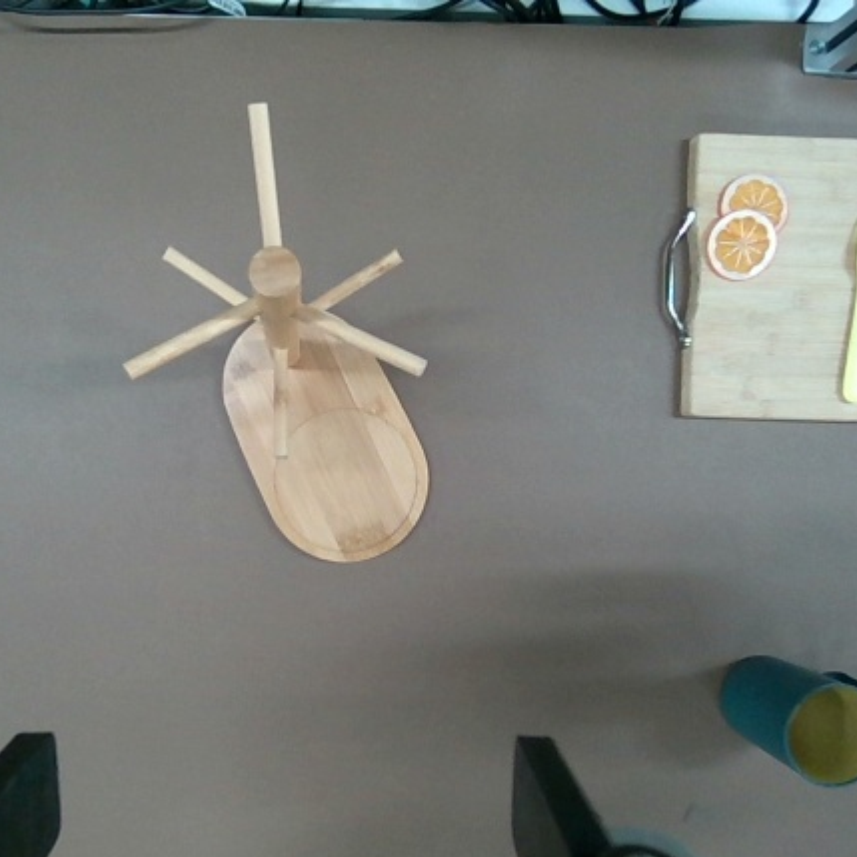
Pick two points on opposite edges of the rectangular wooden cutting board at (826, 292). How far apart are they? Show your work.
True size ≈ 23.7 cm
Endpoints: (823, 420), (830, 141)
Size in the image = sqrt((830 - 823)^2 + (420 - 141)^2) = 279 px
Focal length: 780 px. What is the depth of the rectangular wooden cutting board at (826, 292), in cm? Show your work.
Depth = focal length * true size / size in the image = 780 * 23.7 / 279 = 66.3 cm
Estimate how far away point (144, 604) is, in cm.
65.1
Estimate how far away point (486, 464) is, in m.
0.663
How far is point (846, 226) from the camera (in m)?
0.655
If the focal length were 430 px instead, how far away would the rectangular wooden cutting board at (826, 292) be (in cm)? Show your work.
Depth = focal length * true size / size in the image = 430 * 23.7 / 279 = 36.5 cm
